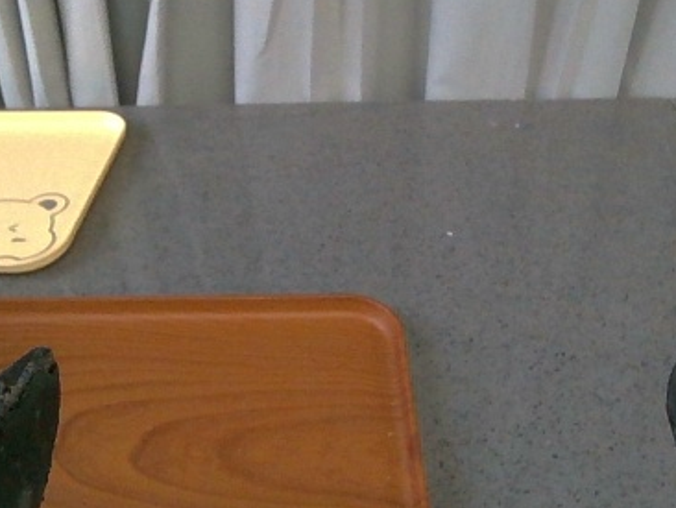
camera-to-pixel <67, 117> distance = 658mm
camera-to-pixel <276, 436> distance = 391mm
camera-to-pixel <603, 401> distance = 419mm
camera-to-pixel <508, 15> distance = 640mm
